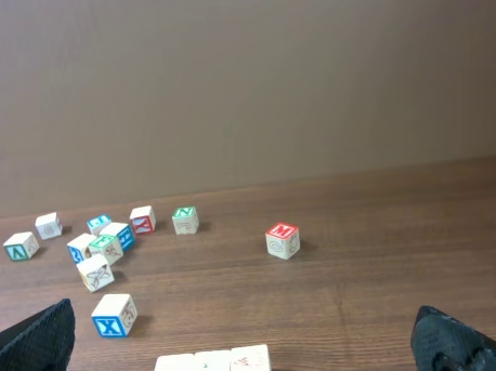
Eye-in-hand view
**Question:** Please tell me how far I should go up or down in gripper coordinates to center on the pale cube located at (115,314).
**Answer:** down by 175 mm

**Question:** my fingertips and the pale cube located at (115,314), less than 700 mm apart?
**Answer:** yes

